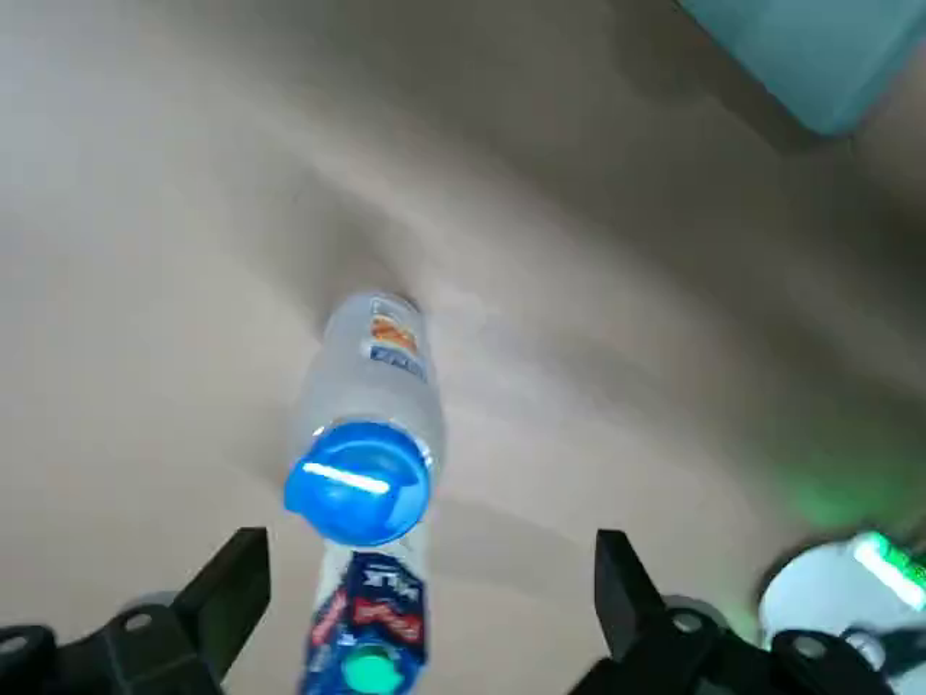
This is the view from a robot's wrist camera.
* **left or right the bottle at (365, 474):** left
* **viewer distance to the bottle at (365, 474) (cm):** 26.3
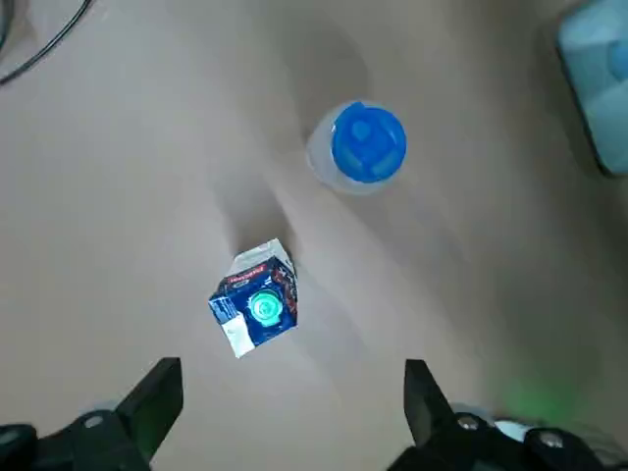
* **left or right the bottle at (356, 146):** right
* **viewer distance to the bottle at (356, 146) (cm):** 31.3
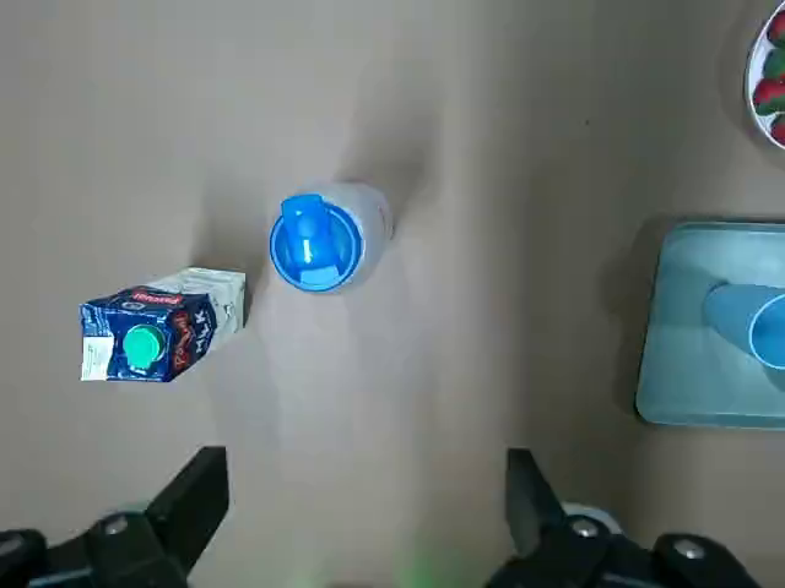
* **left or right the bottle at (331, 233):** left
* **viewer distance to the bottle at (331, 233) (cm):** 32.1
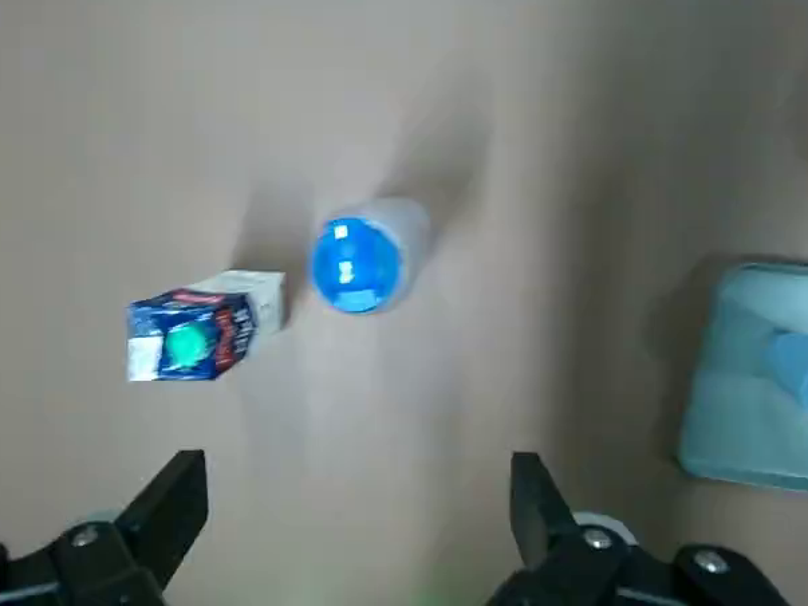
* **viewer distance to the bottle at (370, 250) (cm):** 35.4
